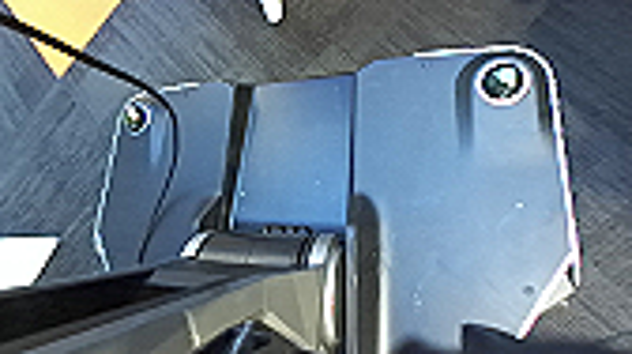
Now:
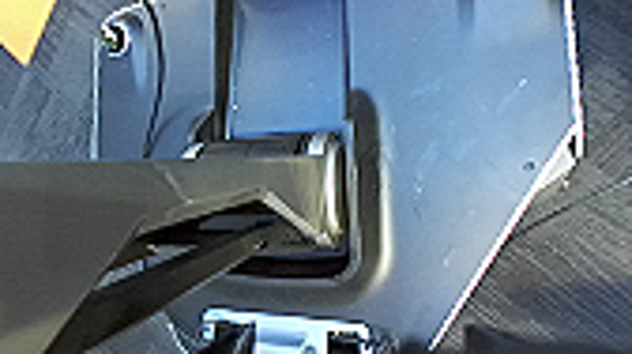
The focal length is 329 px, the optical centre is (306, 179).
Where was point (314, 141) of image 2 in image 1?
[317, 244]
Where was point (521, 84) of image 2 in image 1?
[517, 207]
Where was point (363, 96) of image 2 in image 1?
[366, 201]
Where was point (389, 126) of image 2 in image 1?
[390, 232]
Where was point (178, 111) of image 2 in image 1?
[187, 192]
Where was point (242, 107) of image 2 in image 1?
[249, 194]
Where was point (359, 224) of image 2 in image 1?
[356, 334]
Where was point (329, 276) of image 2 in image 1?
out of view
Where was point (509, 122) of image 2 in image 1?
[507, 242]
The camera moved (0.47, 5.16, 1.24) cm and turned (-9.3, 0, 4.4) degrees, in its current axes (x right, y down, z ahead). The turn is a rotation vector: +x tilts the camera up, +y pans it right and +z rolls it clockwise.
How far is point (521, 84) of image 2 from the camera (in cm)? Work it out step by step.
In image 1: (517, 207)
Lens distortion: small
With the camera's turn undone = (517, 207) rotated by (9.3, 0, -4.4) degrees = (517, 137)
Parallax in y = 137 − 84 = 53 px
Pixels from centre = 137 − 179 = -42 px
Depth = (focal length × move down − pixels from centre × move ahead) / parallax = (329 × 5.16 − (-42) × 1.24) / 53 = (1697.64 − (-52.08)) / 53 = 1749.72 / 53 = 33.0 cm
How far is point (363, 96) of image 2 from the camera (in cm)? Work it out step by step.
In image 1: (366, 201)
Lens distortion: small
With the camera's turn undone = (366, 201) rotated by (9.3, 0, -4.4) degrees = (366, 143)
Parallax in y = 143 − 96 = 47 px
Pixels from centre = 143 − 179 = -36 px
Depth = (focal length × move down − pixels from centre × move ahead) / parallax = (329 × 5.16 − (-36) × 1.24) / 47 = (1697.64 − (-44.64)) / 47 = 1742.28 / 47 = 37.1 cm
